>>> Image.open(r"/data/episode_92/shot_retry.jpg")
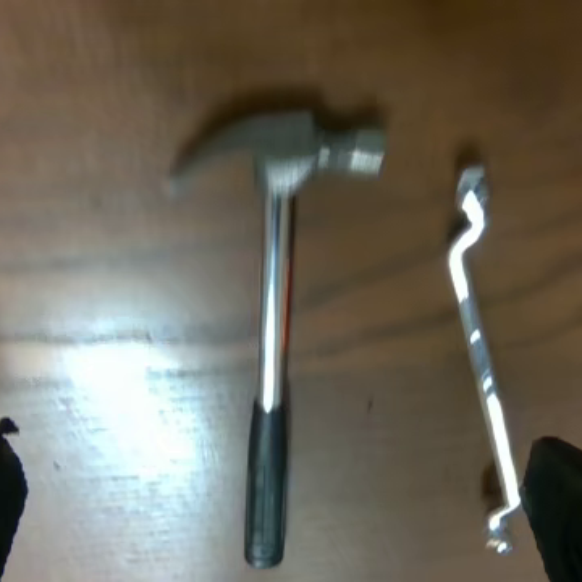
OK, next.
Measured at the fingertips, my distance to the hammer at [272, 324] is 99 mm.
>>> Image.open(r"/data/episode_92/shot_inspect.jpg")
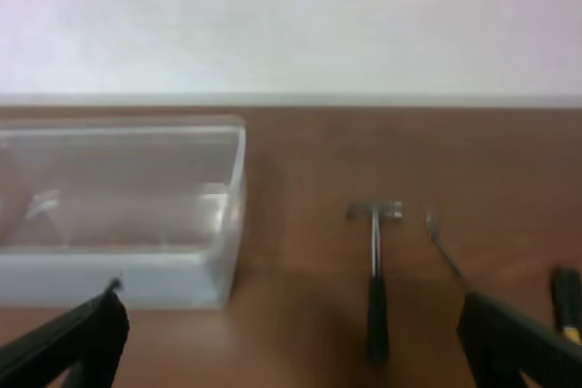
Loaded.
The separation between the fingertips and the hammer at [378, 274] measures 285 mm.
